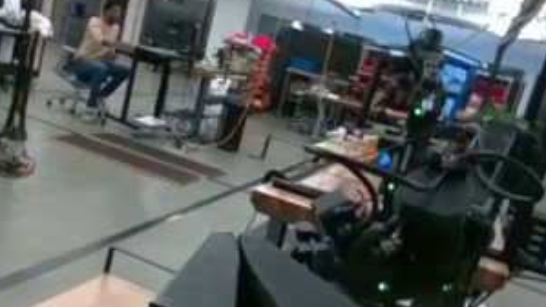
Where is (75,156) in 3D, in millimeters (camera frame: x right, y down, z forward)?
(-1626, 22, 4706)

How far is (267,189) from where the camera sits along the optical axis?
77.53 inches

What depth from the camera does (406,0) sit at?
17.206 ft

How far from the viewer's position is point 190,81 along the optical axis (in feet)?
19.367

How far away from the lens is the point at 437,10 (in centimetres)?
523.6

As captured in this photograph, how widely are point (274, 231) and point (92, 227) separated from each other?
182.0cm

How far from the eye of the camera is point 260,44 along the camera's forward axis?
17.899 ft

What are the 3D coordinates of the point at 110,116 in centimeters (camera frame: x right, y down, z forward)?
(-164.2, -37.8, 580.9)

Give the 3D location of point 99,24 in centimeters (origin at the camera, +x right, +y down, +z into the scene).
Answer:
(-163.7, -121.4, 541.6)

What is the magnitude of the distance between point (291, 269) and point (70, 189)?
4.121 meters

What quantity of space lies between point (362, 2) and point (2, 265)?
383.1 cm

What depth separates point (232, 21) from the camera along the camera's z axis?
5.622 metres

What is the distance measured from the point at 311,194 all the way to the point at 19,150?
9.549ft

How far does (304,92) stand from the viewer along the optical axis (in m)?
5.425

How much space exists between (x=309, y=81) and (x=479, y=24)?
4.824 feet

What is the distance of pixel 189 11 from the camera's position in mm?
5475

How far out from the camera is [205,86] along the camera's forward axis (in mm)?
5663
